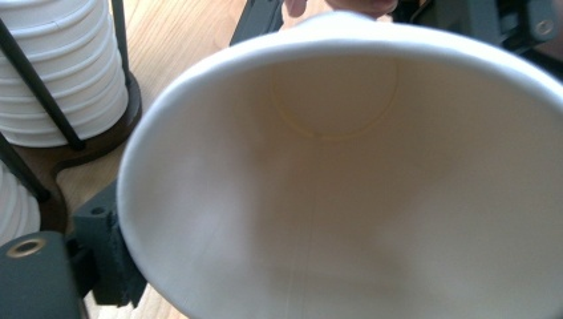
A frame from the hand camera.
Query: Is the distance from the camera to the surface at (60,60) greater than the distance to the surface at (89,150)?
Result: nope
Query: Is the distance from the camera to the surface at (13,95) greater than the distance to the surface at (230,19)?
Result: nope
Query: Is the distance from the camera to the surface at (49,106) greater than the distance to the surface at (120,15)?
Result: nope
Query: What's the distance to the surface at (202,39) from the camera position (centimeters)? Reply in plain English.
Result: The surface at (202,39) is at a depth of 29.1 cm.
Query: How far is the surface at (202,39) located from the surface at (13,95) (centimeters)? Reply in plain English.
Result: The distance of the surface at (202,39) from the surface at (13,95) is about 18.1 cm.
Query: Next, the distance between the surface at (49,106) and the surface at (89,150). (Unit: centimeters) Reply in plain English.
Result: The distance of the surface at (49,106) from the surface at (89,150) is about 4.6 cm.
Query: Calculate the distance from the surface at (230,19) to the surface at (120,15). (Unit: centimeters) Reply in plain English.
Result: Taking depth into account, the surface at (230,19) and the surface at (120,15) are 16.1 cm apart.
